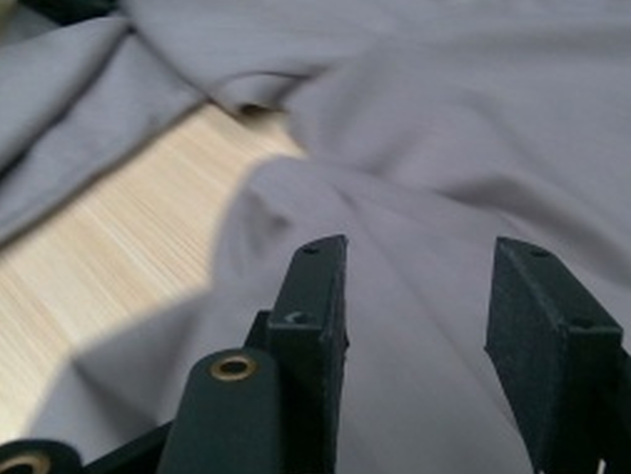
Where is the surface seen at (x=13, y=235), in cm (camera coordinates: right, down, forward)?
(-11.9, 0.0, 22.7)

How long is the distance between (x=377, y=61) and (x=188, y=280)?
0.506 feet

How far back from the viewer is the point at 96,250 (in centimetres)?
21.7

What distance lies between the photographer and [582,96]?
0.824ft

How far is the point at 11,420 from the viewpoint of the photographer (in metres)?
0.176

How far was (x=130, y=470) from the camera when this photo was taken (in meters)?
0.065

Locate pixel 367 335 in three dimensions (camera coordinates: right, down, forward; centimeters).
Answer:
(1.8, 3.3, 18.3)

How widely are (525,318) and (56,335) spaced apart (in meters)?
0.166

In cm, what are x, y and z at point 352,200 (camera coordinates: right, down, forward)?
(1.6, -1.5, 22.2)

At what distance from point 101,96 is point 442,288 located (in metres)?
0.197

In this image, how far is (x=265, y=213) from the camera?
0.728 feet

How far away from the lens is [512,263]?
0.296 ft

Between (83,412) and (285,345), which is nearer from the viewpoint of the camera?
(285,345)

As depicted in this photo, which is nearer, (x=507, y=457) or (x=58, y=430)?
(x=507, y=457)

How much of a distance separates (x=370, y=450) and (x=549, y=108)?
180 mm

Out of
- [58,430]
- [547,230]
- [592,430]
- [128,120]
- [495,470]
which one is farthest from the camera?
[128,120]

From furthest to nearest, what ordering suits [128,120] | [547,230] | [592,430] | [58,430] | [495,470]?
[128,120] → [547,230] → [58,430] → [495,470] → [592,430]

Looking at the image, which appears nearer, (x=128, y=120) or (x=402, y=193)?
(x=402, y=193)

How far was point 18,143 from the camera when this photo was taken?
0.864 ft

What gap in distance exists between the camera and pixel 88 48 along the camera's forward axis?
30.2 cm

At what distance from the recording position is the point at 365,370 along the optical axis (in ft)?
0.571

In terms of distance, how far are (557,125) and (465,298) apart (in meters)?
0.106

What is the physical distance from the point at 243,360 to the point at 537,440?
0.044 meters
